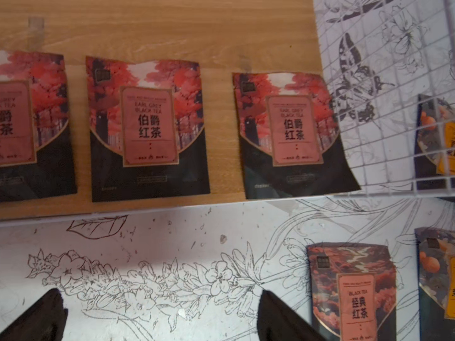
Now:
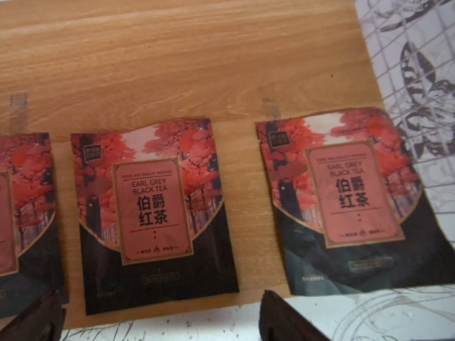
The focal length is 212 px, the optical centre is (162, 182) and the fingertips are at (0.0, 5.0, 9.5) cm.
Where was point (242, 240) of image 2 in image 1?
[215, 158]
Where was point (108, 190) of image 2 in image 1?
[115, 106]
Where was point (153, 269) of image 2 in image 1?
[147, 171]
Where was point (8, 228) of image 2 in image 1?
[27, 126]
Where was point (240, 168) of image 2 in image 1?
[217, 106]
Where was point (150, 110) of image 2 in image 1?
[151, 50]
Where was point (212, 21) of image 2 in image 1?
out of view
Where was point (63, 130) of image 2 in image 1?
[77, 55]
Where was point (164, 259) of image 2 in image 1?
[156, 165]
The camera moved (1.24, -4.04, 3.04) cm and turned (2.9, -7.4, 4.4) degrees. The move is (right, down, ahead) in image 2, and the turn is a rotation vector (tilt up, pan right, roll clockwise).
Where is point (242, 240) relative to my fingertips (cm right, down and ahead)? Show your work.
In image 1: (215, 158)
Lens distortion: small
Corrected for the turn = (215, 158) rotated by (-2.9, 7.4, -4.4) degrees = (243, 163)
Shift in y = 163 − 240 = -77 px
Pixels from centre = 163 − 182 = -19 px
Depth = (focal length × move down − pixels from centre × move ahead) / shift = (212 × (-4.04) − (-19) × 3.04) / (-77) = (-856.48 − (-57.76)) / (-77) = -798.72 / (-77) = 10.4 cm
Right of the camera ≈ 4.0 cm
Down from the camera ≈ 2.7 cm
From the fingertips = (right, down, depth) − fingertips = (4.0, 2.7, 10.4) − (0.0, 5.0, 9.5) = (4.0, -2.3, 0.9) cm
Between the fingers? no
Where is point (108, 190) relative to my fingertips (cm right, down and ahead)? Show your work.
In image 1: (115, 106)
Lens distortion: small, but non-square pixels can throw off triangulation
Depth ≈ 10.9 cm
Right of the camera = (x − centre x) × depth / focal length = (108 − 162) × 10.9 / 212 = -2.8 cm
Down from the camera = (y − centre y) × depth / focal length = (190 − 182) × 10.9 / 212 = 0.4 cm
From the fingertips = (right, down, depth) − fingertips = (-2.8, 0.4, 10.9) − (0.0, 5.0, 9.5) = (-2.8, -4.6, 1.4) cm
Between the fingers? no
